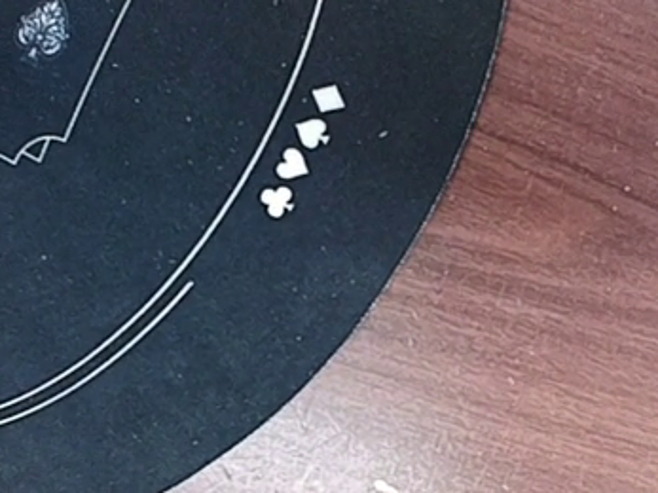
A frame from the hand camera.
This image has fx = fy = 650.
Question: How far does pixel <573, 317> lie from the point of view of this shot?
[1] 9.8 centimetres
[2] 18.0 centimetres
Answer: [2] 18.0 centimetres

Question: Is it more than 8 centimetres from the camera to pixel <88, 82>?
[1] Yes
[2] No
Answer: [1] Yes

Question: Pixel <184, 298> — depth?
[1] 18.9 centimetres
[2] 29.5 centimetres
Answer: [1] 18.9 centimetres

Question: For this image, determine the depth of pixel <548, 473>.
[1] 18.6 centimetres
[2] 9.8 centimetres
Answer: [1] 18.6 centimetres

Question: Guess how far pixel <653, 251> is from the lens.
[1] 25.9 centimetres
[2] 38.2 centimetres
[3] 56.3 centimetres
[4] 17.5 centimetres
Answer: [4] 17.5 centimetres

